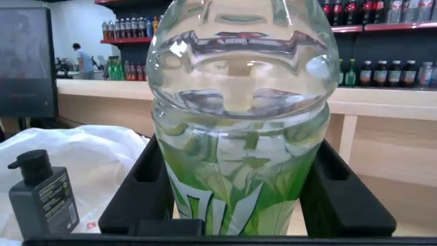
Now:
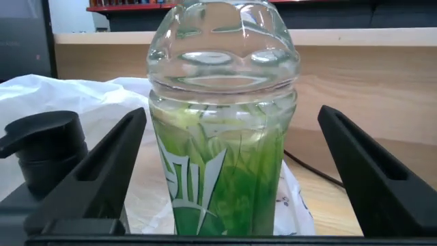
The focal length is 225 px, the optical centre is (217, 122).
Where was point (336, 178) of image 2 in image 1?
hidden
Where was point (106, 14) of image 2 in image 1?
[118, 45]
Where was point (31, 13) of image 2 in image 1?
[43, 74]
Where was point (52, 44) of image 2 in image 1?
[56, 94]
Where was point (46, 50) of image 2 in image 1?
[51, 98]
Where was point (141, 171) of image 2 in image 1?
[96, 180]
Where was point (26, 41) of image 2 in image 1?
[40, 92]
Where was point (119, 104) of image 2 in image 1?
[79, 141]
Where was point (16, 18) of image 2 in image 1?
[34, 79]
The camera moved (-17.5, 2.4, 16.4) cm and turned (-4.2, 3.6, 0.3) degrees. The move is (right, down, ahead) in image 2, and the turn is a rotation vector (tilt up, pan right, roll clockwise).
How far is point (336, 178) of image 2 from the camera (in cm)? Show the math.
Same point in image 1: hidden, so can't triangulate
Estimated depth ~ 29.2 cm
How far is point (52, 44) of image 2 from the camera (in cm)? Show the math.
Same point in image 1: (56, 94)
Lens distortion: small
Without the rotation = (56, 94) rotated by (4.2, -3.6, -0.3) degrees = (31, 76)
Disparity in y = 76 - 44 = 32 px
Pixels from centre = 76 - 122 = -46 px
Depth = (focal length * move down - pixels from centre * move ahead) / disparity = (225 * 2.4 - (-46) * 16.4) / 32 = (540 - (-754.4)) / 32 = 1294.4 / 32 = 40.5 cm
